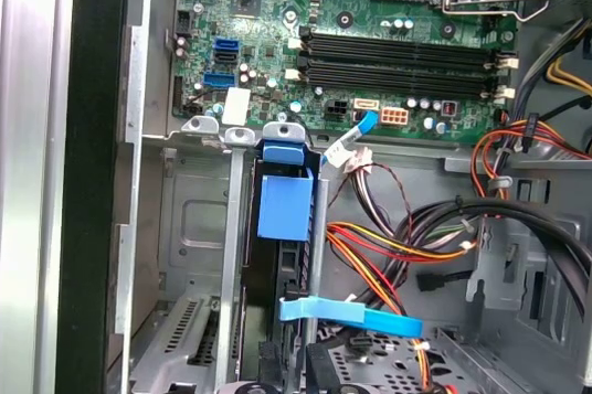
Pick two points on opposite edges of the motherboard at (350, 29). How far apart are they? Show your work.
True size ≈ 24.2 cm
Edges: (175, 21), (515, 37)
Size in the image = √((515 − 175)² + (37 − 21)²) = 340 px
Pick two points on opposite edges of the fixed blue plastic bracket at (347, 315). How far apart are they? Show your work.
True size ≈ 6.1 cm
Edges: (281, 306), (422, 325)
Size in the image = √((422 − 281)² + (325 − 306)²) = 142 px
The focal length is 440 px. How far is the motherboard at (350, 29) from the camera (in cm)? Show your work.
Distance = focal length × true size ÷ size in the image = 440 × 24.2 ÷ 340 = 31.3 cm
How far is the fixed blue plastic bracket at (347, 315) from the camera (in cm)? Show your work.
Distance = focal length × true size ÷ size in the image = 440 × 6.1 ÷ 142 = 18.9 cm
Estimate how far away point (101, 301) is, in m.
0.166
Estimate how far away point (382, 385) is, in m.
0.252
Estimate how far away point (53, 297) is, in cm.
34.4
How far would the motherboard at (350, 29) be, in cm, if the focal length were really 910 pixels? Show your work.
Distance = focal length × true size ÷ size in the image = 910 × 24.2 ÷ 340 = 64.8 cm
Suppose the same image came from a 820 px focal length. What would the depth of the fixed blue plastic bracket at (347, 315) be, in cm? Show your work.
Distance = focal length × true size ÷ size in the image = 820 × 6.1 ÷ 142 = 35.2 cm
